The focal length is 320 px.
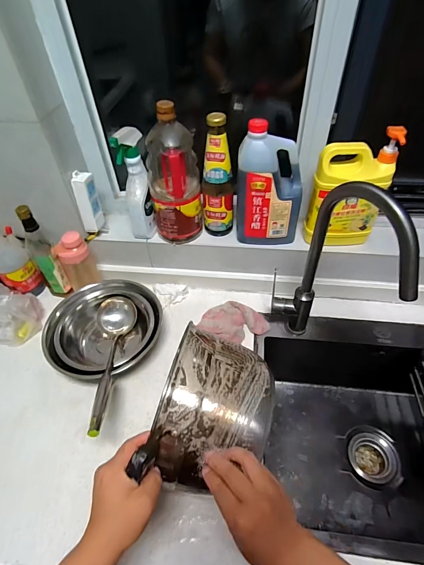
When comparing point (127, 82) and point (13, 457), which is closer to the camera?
point (13, 457)

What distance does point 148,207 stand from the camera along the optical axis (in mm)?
735

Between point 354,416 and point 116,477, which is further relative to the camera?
point 354,416

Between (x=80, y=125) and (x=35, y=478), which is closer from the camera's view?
(x=35, y=478)

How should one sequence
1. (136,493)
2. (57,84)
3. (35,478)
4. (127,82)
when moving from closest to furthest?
(136,493) < (35,478) < (57,84) < (127,82)

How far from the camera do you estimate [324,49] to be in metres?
0.56

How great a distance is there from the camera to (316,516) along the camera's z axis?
2.241 feet

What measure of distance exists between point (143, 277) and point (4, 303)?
0.32 m

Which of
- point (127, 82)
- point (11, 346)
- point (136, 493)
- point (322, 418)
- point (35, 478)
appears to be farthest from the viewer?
point (127, 82)

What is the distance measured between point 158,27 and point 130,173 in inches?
72.72

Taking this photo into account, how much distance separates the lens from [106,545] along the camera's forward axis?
31.8cm

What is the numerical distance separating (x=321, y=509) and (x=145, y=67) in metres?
2.41

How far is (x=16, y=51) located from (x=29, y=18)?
0.202 ft

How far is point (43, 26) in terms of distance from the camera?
57.5 centimetres

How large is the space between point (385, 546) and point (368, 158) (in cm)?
65.5

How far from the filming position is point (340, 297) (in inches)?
32.96

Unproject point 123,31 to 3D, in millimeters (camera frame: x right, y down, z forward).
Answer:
(-520, -1476, 1888)

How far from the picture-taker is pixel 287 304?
697 mm

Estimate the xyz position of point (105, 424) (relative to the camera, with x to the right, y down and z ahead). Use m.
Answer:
(-0.206, 0.274, 0.620)

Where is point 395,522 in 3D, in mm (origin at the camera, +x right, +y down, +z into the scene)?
(385, 503, 673)

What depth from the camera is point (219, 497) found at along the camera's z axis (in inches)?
13.80

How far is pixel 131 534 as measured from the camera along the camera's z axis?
32.7 centimetres

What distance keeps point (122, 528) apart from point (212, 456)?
117 mm
